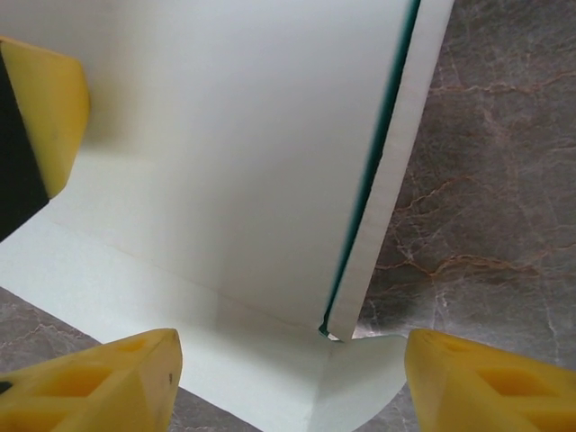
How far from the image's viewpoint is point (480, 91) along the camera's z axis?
106mm

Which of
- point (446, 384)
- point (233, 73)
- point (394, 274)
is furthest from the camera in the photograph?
point (394, 274)

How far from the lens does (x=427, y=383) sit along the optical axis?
80 millimetres

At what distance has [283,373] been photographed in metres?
0.093

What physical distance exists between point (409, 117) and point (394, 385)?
0.079 meters

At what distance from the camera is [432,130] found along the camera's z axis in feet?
0.369

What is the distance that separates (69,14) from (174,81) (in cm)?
4.9

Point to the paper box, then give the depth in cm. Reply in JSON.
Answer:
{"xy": [225, 153], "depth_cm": 9.3}

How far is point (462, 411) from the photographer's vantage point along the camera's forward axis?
65 millimetres

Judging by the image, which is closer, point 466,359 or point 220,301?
point 466,359

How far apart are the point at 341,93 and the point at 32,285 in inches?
4.95

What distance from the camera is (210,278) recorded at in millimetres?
98

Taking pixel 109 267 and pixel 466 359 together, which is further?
pixel 109 267

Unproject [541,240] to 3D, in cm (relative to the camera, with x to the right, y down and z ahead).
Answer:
(7.6, 0.8, 10.6)

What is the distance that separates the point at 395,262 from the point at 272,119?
67 millimetres

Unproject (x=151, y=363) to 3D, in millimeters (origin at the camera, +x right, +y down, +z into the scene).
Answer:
(-30, 33, 76)

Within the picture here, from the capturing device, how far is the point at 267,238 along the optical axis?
0.298ft

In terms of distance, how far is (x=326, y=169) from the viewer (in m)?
0.085
